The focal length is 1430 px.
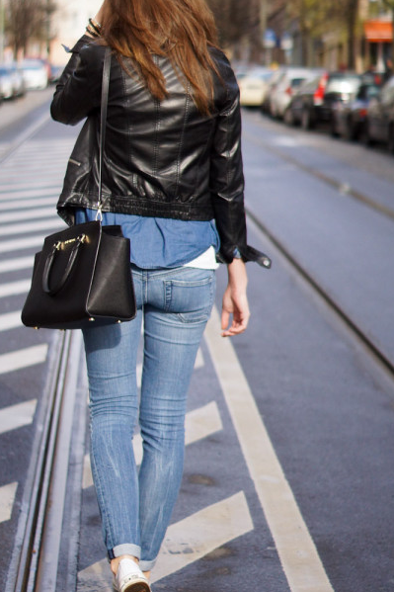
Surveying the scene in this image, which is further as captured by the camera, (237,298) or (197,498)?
(197,498)

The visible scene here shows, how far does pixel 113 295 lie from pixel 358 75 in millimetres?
33592

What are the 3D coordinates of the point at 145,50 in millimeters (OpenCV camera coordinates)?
(-128, -608, 3527)

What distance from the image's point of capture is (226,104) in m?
3.66

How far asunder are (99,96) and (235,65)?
7395 centimetres

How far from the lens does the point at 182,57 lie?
11.7 feet

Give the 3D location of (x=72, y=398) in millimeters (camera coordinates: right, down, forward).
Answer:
(-582, 480, 6682)

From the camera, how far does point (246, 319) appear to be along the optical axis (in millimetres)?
3907

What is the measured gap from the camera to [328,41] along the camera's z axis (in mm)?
74879

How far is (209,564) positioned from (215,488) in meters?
0.83

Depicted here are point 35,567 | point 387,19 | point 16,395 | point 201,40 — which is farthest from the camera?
point 387,19

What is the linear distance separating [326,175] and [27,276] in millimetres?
11407

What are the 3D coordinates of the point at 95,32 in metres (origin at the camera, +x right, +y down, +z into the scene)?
(-0.26, -0.67, 3.62)

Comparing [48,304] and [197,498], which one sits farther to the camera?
[197,498]

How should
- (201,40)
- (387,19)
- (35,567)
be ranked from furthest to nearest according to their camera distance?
1. (387,19)
2. (35,567)
3. (201,40)

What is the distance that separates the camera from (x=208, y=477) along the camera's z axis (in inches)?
211

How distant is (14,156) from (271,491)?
64.8 feet

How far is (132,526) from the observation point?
3804 millimetres

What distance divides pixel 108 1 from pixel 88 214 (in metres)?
0.54

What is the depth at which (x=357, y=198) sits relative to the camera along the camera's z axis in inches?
695

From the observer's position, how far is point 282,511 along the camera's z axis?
493 cm

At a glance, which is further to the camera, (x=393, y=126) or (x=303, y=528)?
(x=393, y=126)

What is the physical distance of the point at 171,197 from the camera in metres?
3.63
